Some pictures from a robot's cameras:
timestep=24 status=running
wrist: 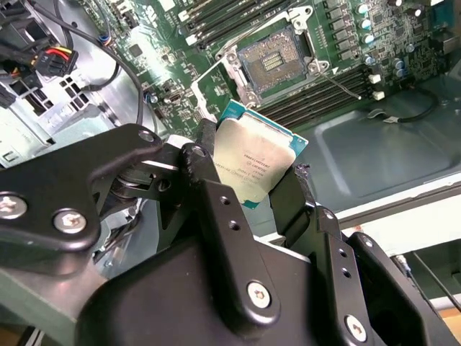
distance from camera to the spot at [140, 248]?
0.309 m.
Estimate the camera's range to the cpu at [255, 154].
0.144 m.
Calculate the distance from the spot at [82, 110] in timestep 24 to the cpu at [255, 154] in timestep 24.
0.223 m.
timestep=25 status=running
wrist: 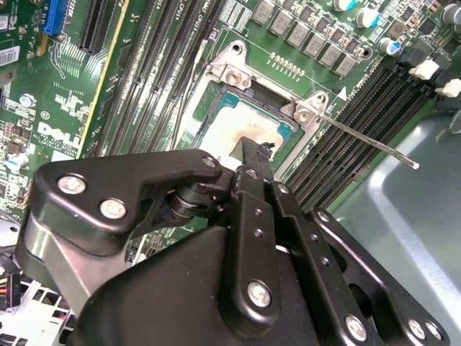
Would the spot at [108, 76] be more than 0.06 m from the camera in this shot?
Yes.
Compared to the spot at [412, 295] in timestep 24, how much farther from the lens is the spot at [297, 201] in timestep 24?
0.039 m.
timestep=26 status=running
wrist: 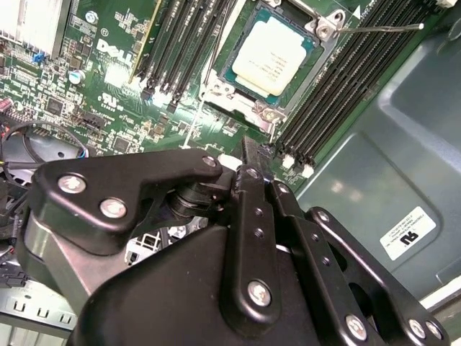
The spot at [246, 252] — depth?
0.073 m.
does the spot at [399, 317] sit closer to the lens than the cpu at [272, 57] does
Yes.
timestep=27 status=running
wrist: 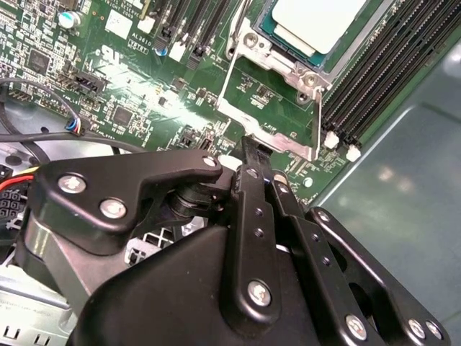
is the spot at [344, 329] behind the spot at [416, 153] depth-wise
No.
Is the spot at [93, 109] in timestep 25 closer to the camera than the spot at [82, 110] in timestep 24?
Yes.
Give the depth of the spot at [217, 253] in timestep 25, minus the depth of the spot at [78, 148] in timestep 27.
-0.147 m.
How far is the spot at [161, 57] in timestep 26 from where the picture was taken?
0.205 m.
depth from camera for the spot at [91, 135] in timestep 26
0.242 m.
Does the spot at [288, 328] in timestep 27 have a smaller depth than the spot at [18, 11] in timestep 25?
Yes.
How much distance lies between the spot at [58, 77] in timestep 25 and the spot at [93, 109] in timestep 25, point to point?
0.046 m.
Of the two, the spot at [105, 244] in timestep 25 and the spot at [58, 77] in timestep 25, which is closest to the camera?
The spot at [105, 244] in timestep 25.
